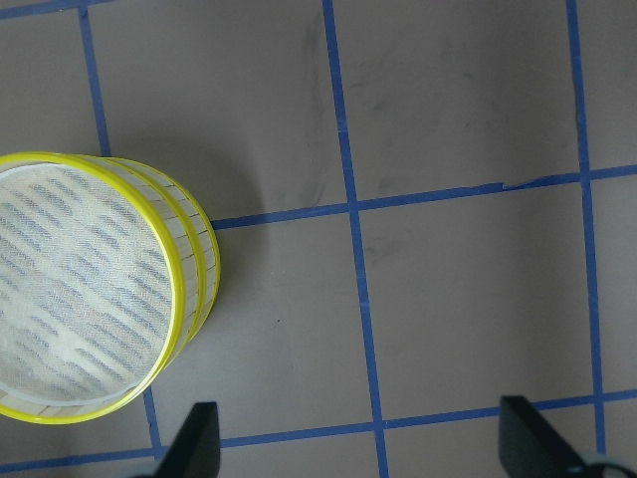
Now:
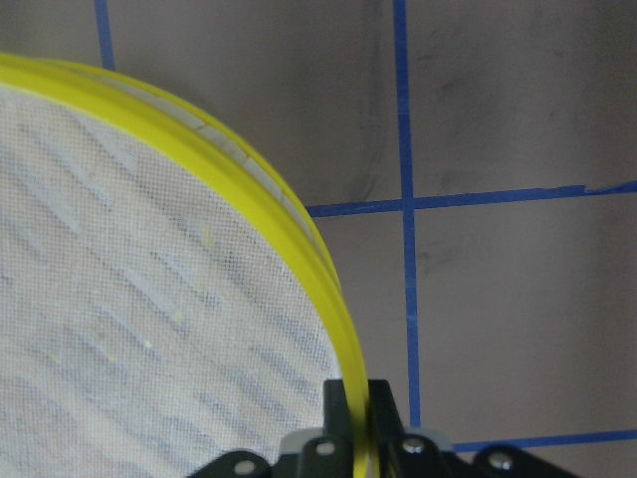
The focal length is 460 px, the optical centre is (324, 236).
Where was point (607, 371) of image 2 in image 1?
[541, 345]
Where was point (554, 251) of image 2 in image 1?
[482, 240]
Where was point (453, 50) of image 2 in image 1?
[380, 77]
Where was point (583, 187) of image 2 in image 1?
[501, 184]
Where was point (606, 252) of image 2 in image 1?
[527, 238]
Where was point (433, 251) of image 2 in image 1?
[377, 246]
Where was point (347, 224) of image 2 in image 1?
[303, 226]
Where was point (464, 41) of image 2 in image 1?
[388, 70]
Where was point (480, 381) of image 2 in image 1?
[429, 359]
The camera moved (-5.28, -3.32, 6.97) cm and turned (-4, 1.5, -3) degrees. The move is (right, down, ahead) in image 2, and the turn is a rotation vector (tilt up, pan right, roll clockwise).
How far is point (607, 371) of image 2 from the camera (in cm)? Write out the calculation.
Same point in image 1: (541, 345)
Lens distortion: small
Corrected for the turn = (541, 345) rotated by (4, -1.5, 3) degrees = (518, 321)
Shift in x = 518 - 607 = -89 px
Pixels from centre = 518 - 324 = 194 px
Depth = (focal length × move right - pixels from centre × move ahead) / shift = (460 × (-5.28) - 194 × 6.97) / (-89) = (-2428.8 - 1352.18) / (-89) = -3780.98 / (-89) = 42.5 cm
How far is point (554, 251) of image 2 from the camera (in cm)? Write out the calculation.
Same point in image 1: (482, 240)
Lens distortion: small
Corrected for the turn = (482, 240) rotated by (4, -1.5, 3) degrees = (469, 216)
Shift in x = 469 - 554 = -85 px
Pixels from centre = 469 - 324 = 145 px
Depth = (focal length × move right - pixels from centre × move ahead) / shift = (460 × (-5.28) - 145 × 6.97) / (-85) = (-2428.8 - 1010.65) / (-85) = -3439.45 / (-85) = 40.5 cm
